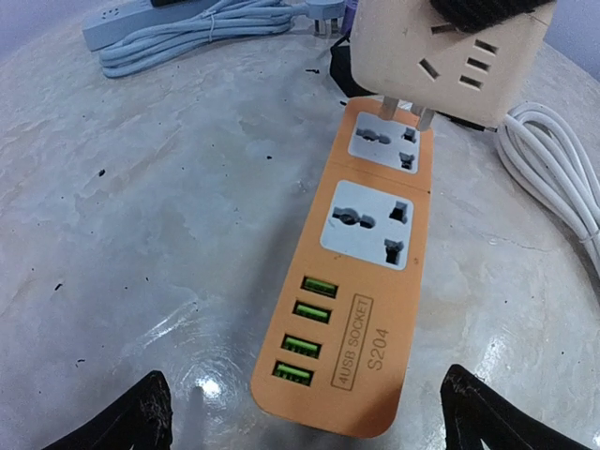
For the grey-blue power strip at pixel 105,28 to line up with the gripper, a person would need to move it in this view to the right.
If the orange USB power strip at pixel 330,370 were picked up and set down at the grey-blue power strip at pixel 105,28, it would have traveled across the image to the left.
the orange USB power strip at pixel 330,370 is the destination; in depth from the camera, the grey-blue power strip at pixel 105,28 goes closer
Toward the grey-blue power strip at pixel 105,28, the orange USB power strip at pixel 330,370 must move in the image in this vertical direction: up.
